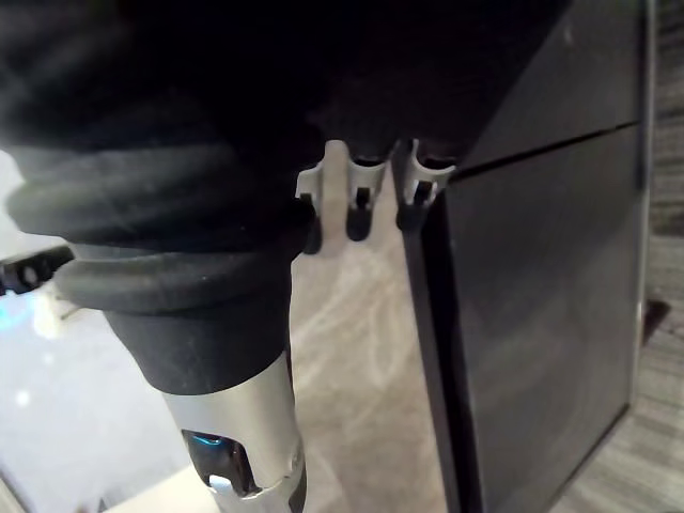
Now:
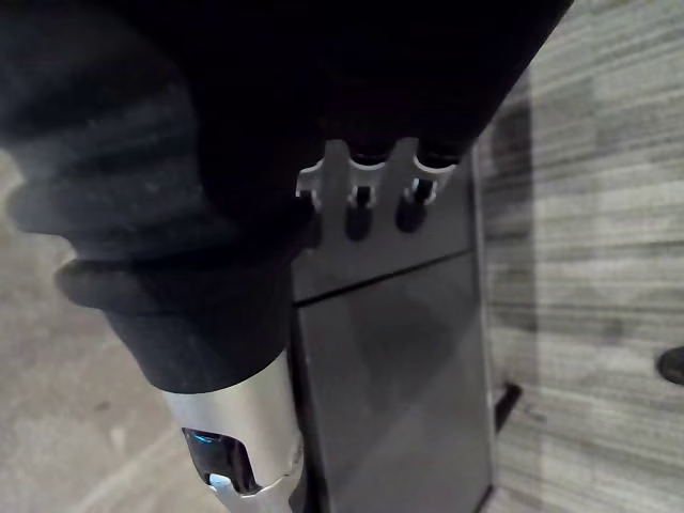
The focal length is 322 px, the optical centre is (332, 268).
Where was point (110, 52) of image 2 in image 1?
on the gripper
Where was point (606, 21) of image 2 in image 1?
out of view
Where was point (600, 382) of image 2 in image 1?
out of view
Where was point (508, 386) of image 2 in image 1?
[651, 304]
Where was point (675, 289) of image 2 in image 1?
out of view
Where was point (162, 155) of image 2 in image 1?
on the gripper
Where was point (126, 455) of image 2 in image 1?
hidden
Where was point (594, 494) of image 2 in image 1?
out of view
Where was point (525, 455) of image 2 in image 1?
[662, 380]
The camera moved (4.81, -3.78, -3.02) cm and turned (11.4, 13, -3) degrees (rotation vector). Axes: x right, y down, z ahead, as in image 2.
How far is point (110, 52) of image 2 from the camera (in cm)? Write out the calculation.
In image 1: it moves with the camera, so can't triangulate
Estimated depth ≈ 3.5 cm
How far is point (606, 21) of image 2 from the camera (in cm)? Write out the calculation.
In image 1: out of view, so can't triangulate
Estimated depth ≈ 46.3 cm
